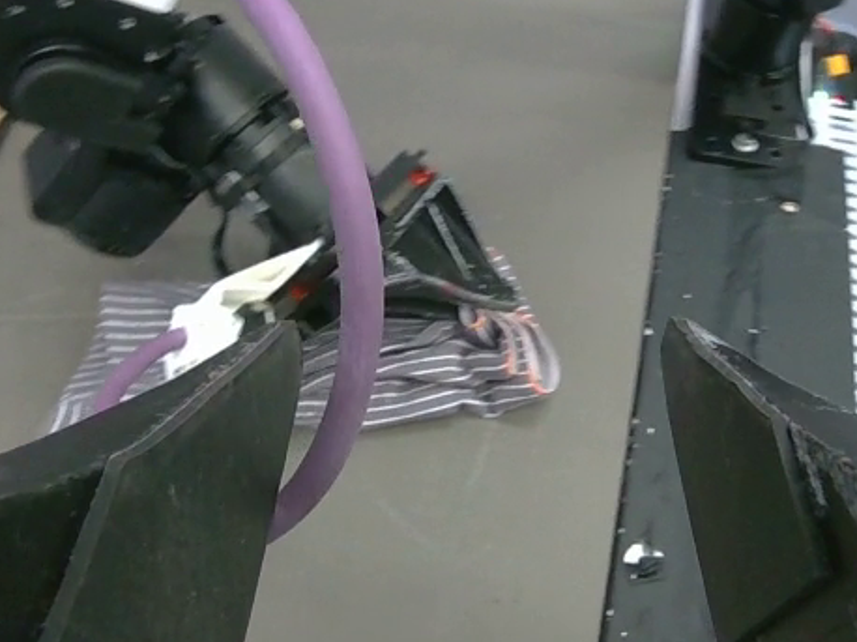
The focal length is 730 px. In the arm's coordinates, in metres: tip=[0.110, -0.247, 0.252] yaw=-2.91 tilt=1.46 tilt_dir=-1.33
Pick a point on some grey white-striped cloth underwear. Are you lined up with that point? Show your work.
Grey white-striped cloth underwear: pixel (483, 362)
Where the gripper would land if it went straight down: (492, 565)
Error right in the picture ≈ -0.004 m
Error up in the picture ≈ 0.099 m
Picture right, in the arm's axes = (cos(yaw), sin(yaw)) = (cos(-2.91), sin(-2.91)) = (-0.973, -0.230)
Picture up, in the arm's axes = (-sin(yaw), cos(yaw)) = (0.230, -0.973)
Move = error right × picture right + error up × picture up = -0.004 × (-0.973, -0.230) + 0.099 × (0.230, -0.973) = (0.027, -0.095) m
Goal = tip + move = (0.110, -0.247) + (0.027, -0.095) = (0.137, -0.342) m
Length of the move = √(0.027² + (-0.095)²) = 0.099 m
Lined up (within 0.02 m)? 0.099 ≥ 0.02, so no
